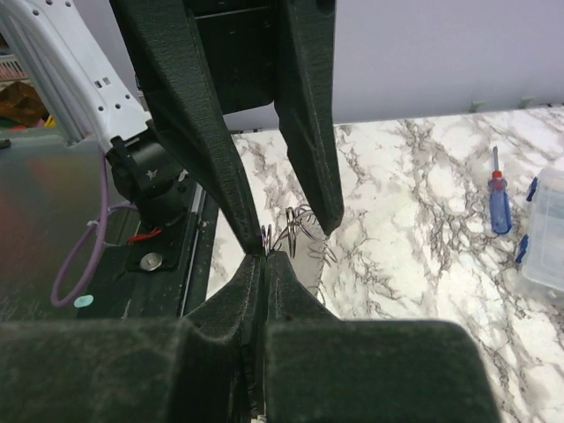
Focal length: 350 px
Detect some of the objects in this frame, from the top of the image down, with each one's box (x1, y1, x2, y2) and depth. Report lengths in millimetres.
blue screwdriver: [488, 146, 512, 234], 450 mm
clear plastic box: [516, 168, 564, 305], 375 mm

